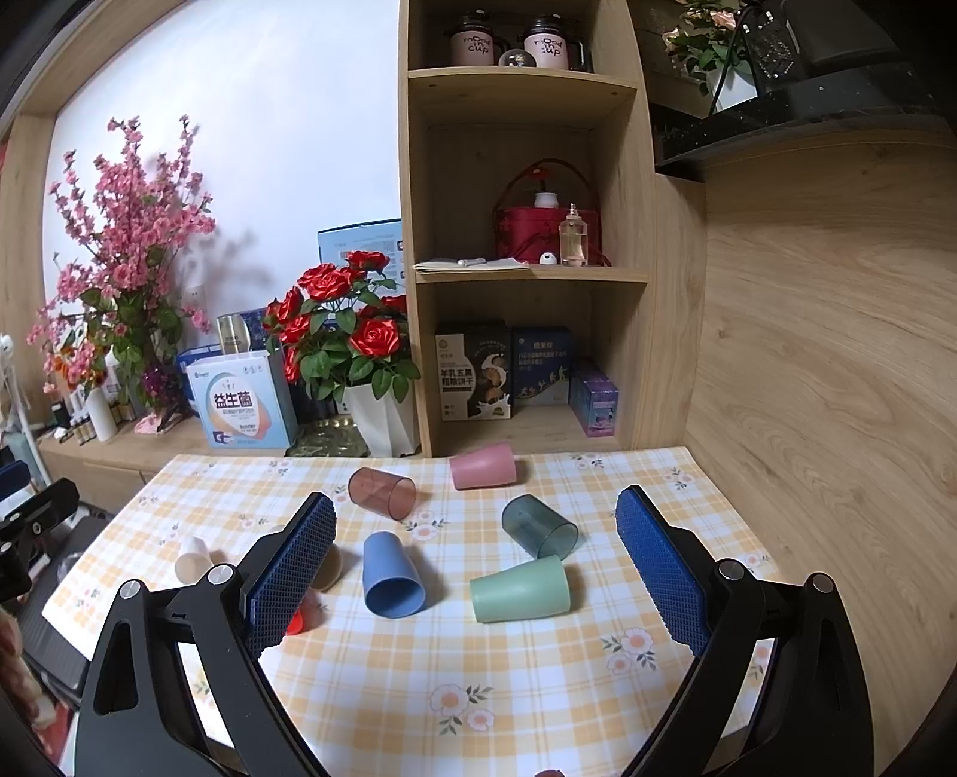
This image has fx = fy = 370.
<question>To end up at the white flower pot at [387, 424], should the light green cup at [533, 589] be nudged left or right?</question>
<answer>Left.</answer>
<question>If the blue cup at [393, 589] stays put, does the red cup at [486, 468] need a nudge closer to the camera or farther from the camera to meet it?</question>
<answer>Closer.</answer>
<question>The red cup at [486, 468] stays where it is. Does the light green cup at [533, 589] need to move up or down in the image to get there?</question>
<answer>Up.</answer>
<question>Is the red cup at [486, 468] narrow enough to fit between the fingers when they open to 12 cm? (Y/N)</question>
<answer>Y.</answer>
<question>With respect to the white flower pot at [387, 424], where is the light green cup at [533, 589] in depth from the camera: farther or closer?</question>
<answer>Closer.</answer>
